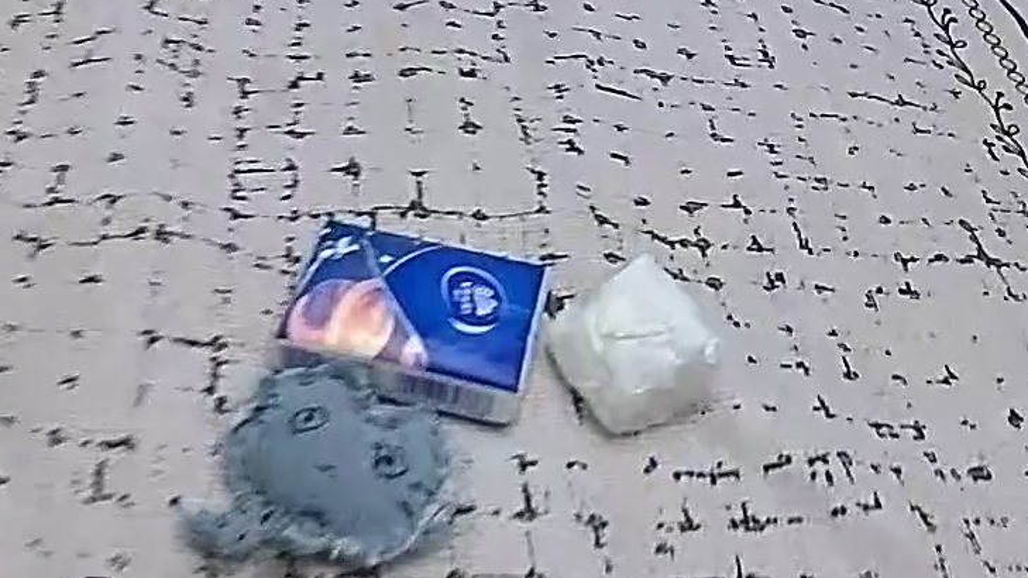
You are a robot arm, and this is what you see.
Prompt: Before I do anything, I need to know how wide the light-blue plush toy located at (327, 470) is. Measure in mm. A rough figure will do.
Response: About 64 millimeters, judging by the image.

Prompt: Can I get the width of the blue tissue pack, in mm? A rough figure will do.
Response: About 73 millimeters.

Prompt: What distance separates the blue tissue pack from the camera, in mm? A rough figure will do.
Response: About 309 millimeters.

